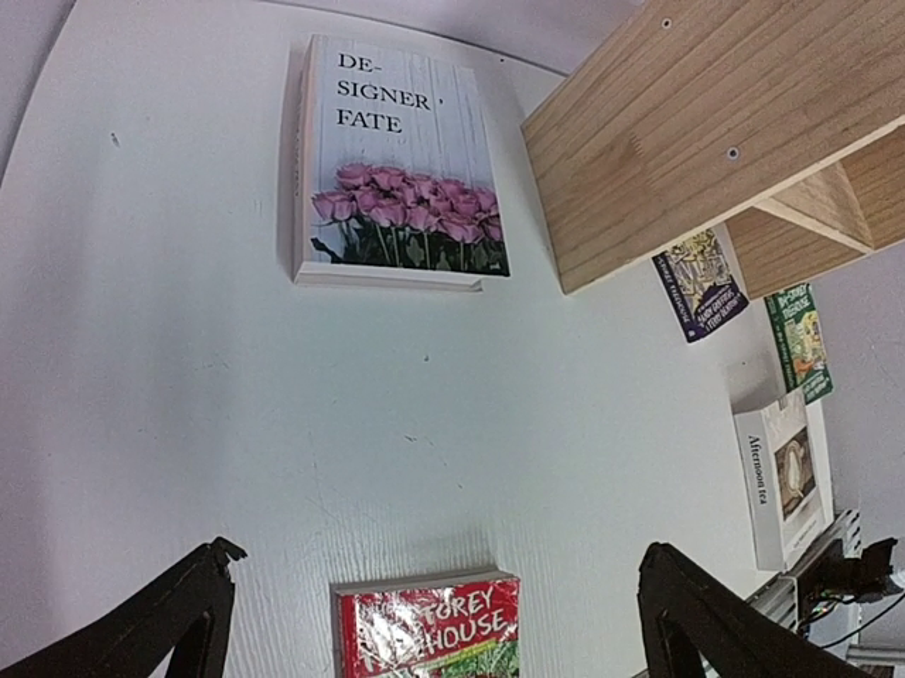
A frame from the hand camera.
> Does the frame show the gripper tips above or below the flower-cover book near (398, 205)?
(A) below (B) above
A
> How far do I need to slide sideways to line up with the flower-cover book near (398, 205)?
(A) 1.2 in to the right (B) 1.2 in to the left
B
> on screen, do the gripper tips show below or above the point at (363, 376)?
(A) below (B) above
A
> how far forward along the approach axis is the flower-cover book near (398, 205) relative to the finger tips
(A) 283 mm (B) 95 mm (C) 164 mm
A
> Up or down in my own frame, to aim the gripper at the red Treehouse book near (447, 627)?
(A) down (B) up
A
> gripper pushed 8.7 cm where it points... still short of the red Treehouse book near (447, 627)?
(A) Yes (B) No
A
